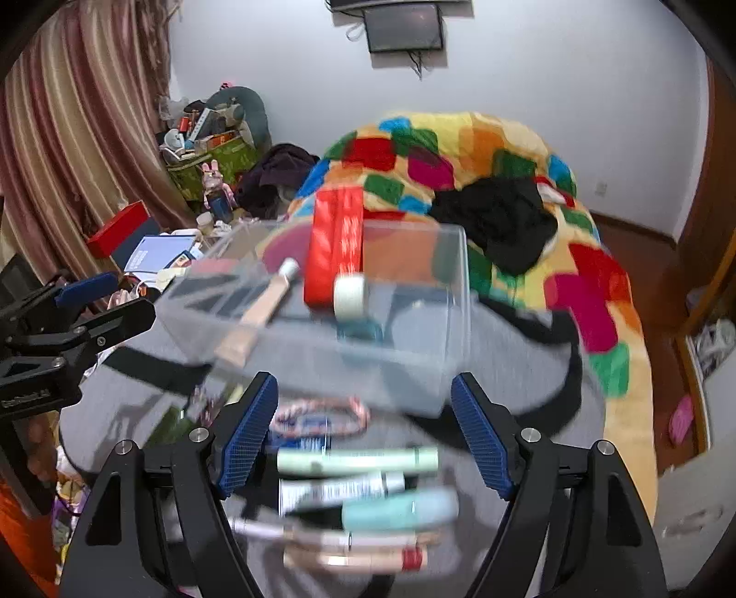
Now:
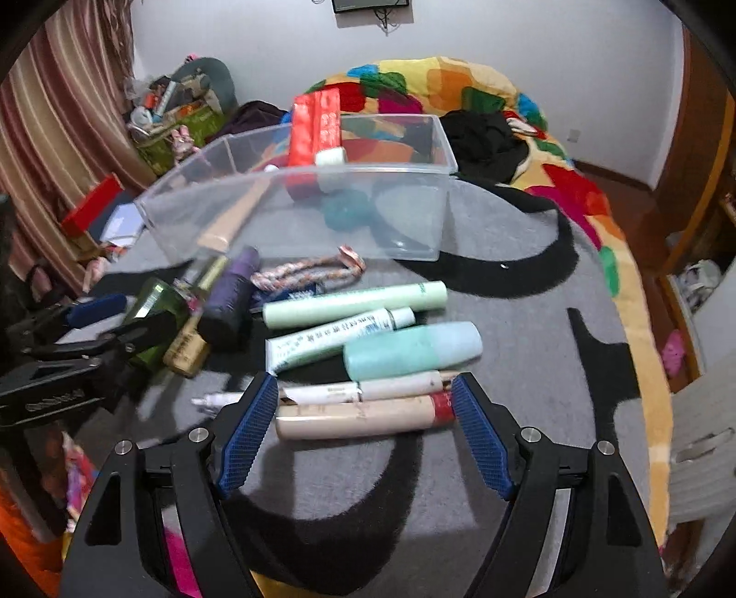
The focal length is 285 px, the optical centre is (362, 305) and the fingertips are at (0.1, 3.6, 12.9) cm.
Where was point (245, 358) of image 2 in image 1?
[259, 490]
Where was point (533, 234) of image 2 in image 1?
[541, 378]
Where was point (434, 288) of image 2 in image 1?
[427, 457]
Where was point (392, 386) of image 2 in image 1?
[376, 544]
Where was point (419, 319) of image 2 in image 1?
[410, 483]
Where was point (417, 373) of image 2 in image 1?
[398, 534]
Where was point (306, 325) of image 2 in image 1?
[312, 476]
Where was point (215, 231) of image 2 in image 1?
[233, 341]
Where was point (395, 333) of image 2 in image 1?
[386, 499]
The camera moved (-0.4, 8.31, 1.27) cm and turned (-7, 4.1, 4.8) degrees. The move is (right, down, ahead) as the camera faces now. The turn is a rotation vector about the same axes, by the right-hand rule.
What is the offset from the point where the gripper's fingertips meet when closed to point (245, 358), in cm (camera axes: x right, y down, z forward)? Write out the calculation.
Same point in image 1: (259, 490)
Lens distortion: too large to triangulate
Depth ≈ 15.4 cm
Right of the camera ≈ -6.8 cm
Down from the camera ≈ 3.1 cm
From the fingertips = (right, down, depth) − fingertips = (-6.8, 3.1, 15.4) − (0.1, 3.6, 12.9) = (-6.9, -0.5, 2.5) cm
Between the fingers? no
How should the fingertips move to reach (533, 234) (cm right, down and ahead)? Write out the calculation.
Same point in image 1: (541, 378)
Lens distortion: too large to triangulate
Depth ≈ 20.3 cm
Right of the camera ≈ 14.4 cm
Down from the camera ≈ -5.9 cm
From the fingertips = (right, down, depth) − fingertips = (14.4, -5.9, 20.3) − (0.1, 3.6, 12.9) = (14.3, -9.5, 7.4) cm
Between the fingers? no
